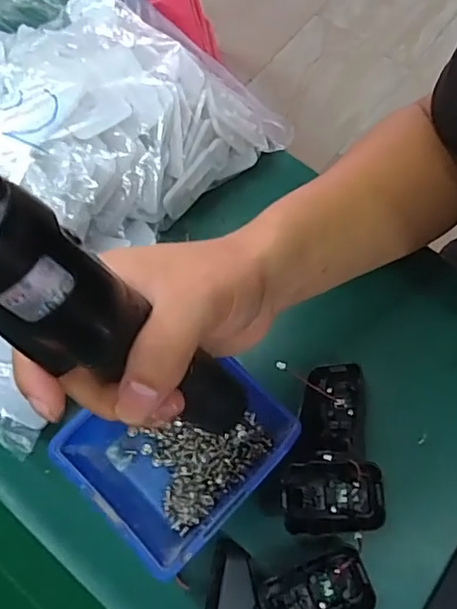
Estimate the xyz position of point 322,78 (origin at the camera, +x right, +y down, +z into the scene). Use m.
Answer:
(0.237, -0.571, 1.379)

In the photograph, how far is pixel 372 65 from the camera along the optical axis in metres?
1.376

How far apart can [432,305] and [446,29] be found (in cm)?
127.7

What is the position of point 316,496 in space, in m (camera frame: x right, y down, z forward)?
(0.061, 0.131, 0.386)

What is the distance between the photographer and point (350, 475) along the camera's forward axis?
38.9cm

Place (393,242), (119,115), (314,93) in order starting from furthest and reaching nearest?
(314,93), (119,115), (393,242)

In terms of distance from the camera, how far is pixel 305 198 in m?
0.312

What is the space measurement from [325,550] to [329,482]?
0.043m

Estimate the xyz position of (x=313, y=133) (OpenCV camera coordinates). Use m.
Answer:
(0.215, -0.433, 1.392)

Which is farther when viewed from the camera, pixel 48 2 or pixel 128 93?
pixel 48 2

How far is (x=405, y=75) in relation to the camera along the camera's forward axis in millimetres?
1377

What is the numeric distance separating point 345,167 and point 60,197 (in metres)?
0.190

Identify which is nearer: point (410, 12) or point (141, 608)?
point (141, 608)

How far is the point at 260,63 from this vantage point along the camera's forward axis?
1.466 metres

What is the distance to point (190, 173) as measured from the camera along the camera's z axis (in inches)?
16.77

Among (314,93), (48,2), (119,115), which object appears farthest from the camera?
(314,93)

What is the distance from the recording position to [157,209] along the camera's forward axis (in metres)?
0.433

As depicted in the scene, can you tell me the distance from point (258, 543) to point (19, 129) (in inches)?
12.72

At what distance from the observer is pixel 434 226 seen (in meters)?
0.376

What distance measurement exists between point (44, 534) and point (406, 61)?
1.374 metres

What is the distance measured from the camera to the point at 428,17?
4.652ft

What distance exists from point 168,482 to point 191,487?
1.9 cm

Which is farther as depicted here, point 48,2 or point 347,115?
point 347,115
